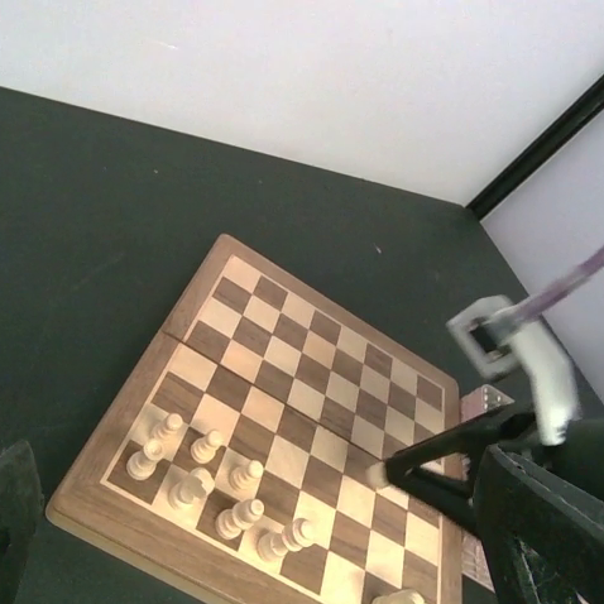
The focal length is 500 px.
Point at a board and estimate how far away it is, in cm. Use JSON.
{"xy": [311, 394], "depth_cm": 40.3}
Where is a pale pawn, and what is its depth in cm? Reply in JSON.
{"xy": [233, 521], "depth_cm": 29.0}
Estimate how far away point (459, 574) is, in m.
0.367
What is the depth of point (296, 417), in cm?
38.2
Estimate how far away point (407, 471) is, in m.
0.299
